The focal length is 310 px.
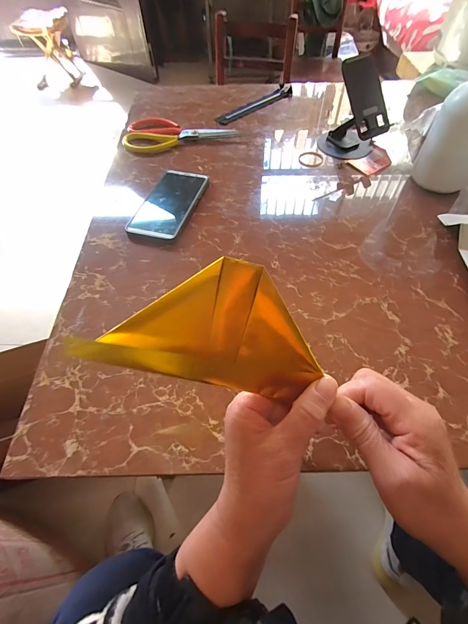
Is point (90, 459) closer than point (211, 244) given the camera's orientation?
Yes

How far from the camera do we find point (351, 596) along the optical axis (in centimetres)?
64.7

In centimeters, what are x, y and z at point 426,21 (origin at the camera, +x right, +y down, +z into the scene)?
(90.1, -135.6, 147.2)

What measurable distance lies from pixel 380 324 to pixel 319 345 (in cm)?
7.8

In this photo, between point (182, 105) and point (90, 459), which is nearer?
point (90, 459)

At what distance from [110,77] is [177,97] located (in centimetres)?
198.6

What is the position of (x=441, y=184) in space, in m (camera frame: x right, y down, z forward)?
(0.314, -0.194, 0.478)

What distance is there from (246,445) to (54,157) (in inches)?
80.74

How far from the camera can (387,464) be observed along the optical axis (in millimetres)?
200

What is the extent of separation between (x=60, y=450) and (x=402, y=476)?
281mm

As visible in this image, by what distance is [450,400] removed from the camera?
0.310 m

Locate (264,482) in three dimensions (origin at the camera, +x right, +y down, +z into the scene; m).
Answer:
(0.020, 0.108, 0.200)

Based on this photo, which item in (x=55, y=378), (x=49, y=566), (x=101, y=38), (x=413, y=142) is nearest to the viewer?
(x=55, y=378)

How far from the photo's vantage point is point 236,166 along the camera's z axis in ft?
1.752

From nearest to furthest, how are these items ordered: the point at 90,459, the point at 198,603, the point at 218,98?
the point at 198,603, the point at 90,459, the point at 218,98

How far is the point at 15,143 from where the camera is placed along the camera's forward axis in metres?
1.737

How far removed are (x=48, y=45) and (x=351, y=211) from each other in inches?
91.92

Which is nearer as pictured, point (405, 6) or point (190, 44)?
point (405, 6)

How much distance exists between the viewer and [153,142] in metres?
0.574

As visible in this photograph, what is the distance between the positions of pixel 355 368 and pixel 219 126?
1.758ft

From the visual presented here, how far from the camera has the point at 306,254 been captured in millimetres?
421

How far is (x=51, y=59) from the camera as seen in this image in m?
1.884

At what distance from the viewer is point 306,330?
35.6 centimetres
